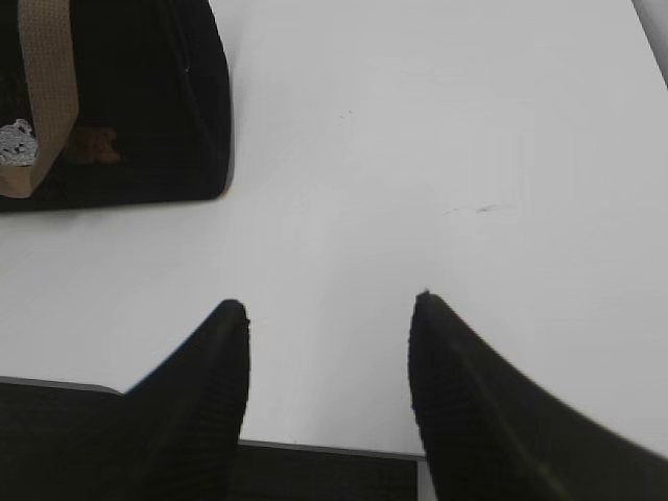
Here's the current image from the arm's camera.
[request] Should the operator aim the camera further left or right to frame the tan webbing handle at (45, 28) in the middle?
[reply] left
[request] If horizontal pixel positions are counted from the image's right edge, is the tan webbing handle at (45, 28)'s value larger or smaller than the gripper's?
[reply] larger
